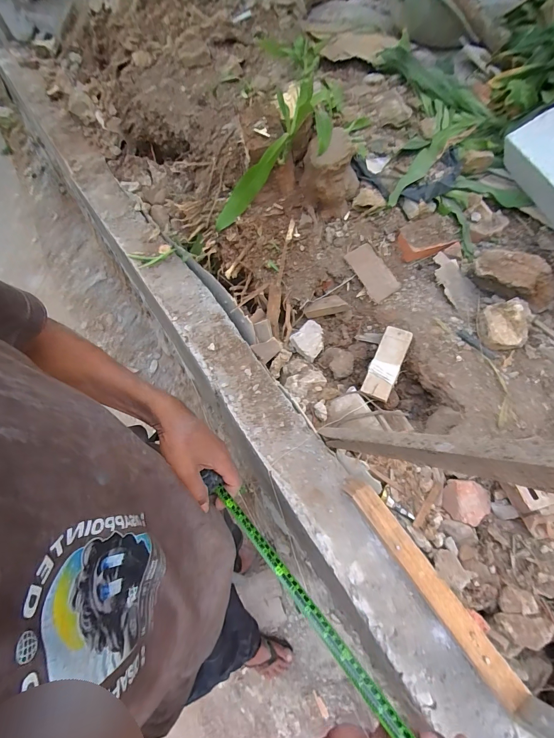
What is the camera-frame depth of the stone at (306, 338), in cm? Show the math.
Edges: (320, 326), (297, 353)
Real span parallel to the image plane ≈ 9.4 cm
Span in pixels = sqrt((320 - 297)^2 + (353 - 326)^2) = 35 px
Focal length ≈ 330 px
Distance = focal length * real span / span in pixels = 330 * 9.4 / 35 = 88.6 cm
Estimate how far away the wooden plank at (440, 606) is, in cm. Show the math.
Edges: (350, 480), (521, 706)
Real span parallel to the image plane ≈ 48.8 cm
Span in pixels = sqrt((521 - 350)^2 + (706 - 480)^2) = 283 px
Distance = focal length * real span / span in pixels = 330 * 48.8 / 283 = 56.9 cm
